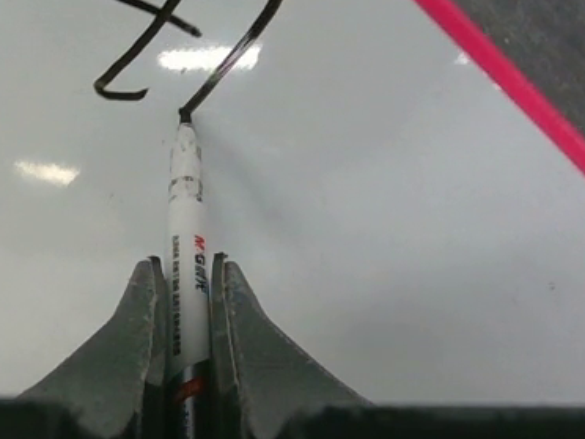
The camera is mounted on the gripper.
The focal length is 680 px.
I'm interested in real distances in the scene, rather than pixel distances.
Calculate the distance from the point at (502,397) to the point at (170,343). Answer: Estimated: 14.7 cm.
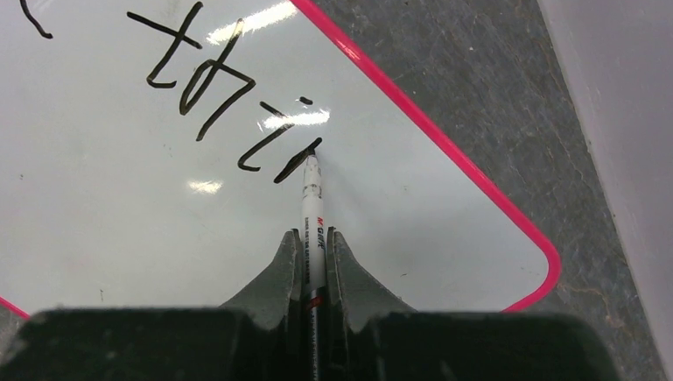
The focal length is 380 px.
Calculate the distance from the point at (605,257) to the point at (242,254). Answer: Estimated: 50.6 cm.
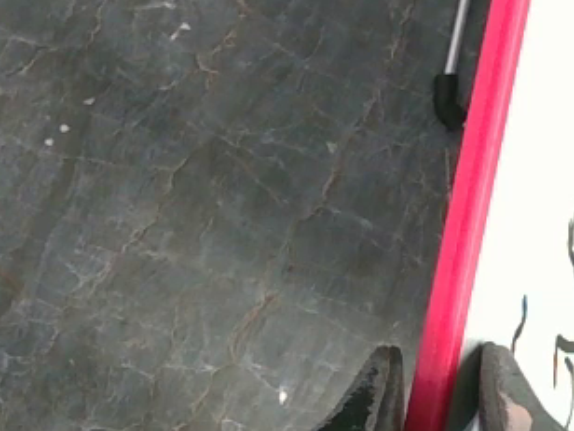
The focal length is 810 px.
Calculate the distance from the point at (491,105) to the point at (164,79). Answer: Estimated: 21.2 cm.
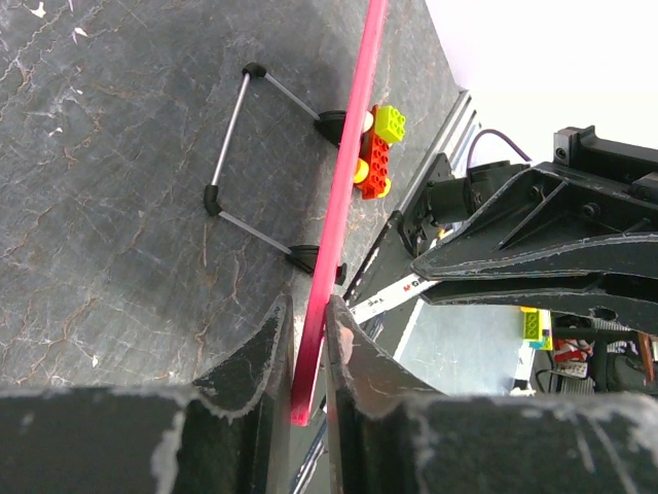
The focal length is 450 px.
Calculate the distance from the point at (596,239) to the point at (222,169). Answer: Estimated: 28.8 cm.
